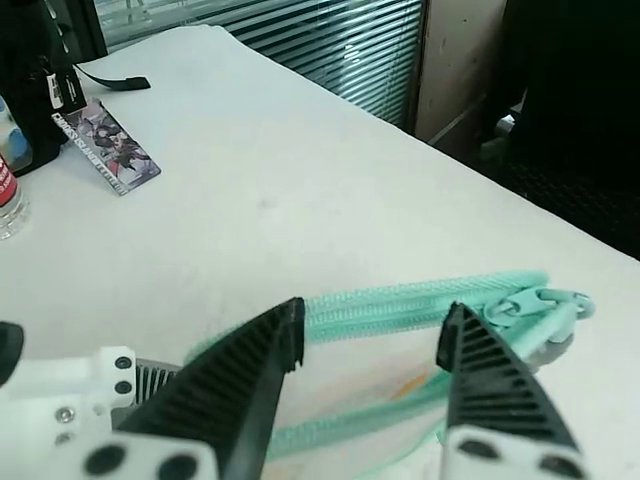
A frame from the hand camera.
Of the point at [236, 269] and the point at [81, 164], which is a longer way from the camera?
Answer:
point at [81, 164]
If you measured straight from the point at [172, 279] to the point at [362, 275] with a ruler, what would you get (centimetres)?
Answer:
15.6
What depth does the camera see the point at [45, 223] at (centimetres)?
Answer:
39.4
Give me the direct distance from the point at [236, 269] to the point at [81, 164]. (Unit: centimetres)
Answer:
20.5
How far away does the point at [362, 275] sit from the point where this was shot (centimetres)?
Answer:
38.2
